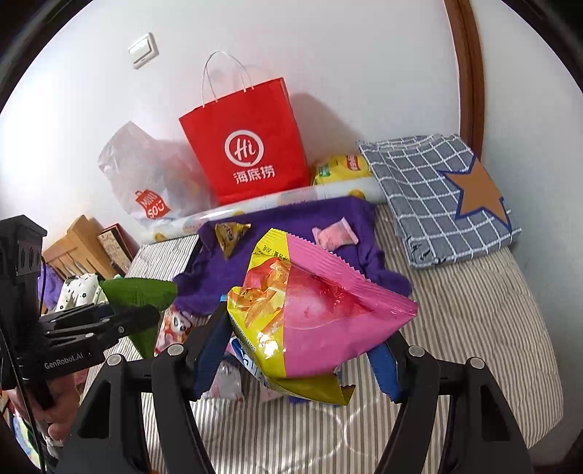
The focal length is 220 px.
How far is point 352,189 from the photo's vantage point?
16.68 inches

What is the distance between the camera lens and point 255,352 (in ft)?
0.271

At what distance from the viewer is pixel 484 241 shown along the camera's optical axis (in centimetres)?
28.5

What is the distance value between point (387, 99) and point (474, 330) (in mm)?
515

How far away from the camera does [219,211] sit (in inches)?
18.70

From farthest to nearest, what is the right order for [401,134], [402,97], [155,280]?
[401,134], [402,97], [155,280]

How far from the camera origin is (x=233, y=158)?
440 mm

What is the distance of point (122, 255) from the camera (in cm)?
75.8

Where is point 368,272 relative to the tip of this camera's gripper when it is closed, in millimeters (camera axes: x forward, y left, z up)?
(169, -98, 2)

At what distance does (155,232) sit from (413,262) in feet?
1.941

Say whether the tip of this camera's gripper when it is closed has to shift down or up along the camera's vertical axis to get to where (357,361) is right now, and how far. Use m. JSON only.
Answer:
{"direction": "down", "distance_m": 0.104}

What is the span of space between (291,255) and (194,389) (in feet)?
0.246

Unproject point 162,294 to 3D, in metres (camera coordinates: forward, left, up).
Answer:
(0.171, 0.118, -0.041)

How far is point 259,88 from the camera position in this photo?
1.064ft

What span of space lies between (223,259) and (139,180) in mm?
288

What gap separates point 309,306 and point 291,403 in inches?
8.52

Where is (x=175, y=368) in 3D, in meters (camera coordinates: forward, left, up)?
(0.060, 0.041, -0.041)

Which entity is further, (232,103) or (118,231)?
(118,231)

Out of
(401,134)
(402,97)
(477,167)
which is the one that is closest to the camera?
(477,167)

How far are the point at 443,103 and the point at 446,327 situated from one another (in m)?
0.543

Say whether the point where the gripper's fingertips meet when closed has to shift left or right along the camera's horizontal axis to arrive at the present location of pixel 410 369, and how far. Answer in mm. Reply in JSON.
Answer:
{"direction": "right", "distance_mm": 39}

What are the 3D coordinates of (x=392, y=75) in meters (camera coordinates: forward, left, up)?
(0.377, -0.228, 0.409)

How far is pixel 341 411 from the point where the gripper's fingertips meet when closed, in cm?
17.8

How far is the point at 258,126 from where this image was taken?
384 mm

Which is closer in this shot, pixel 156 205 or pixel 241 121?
pixel 241 121

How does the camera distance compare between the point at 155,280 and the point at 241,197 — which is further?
the point at 241,197

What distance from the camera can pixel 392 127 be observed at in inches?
18.66
